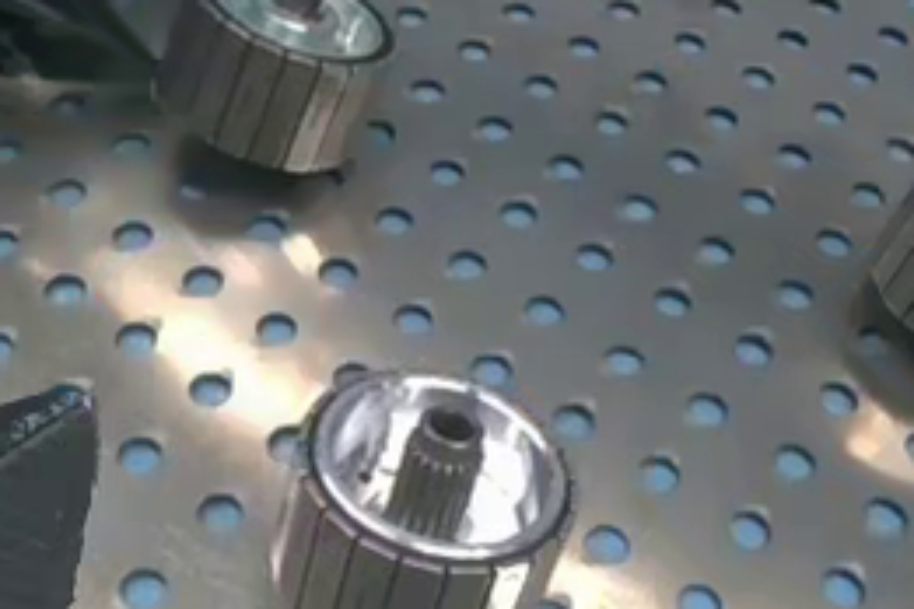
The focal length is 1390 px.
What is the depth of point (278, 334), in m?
0.227
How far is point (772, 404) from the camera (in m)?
0.229
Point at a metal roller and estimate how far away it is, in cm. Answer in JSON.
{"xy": [425, 519], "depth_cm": 17.3}
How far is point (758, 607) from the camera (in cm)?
20.2
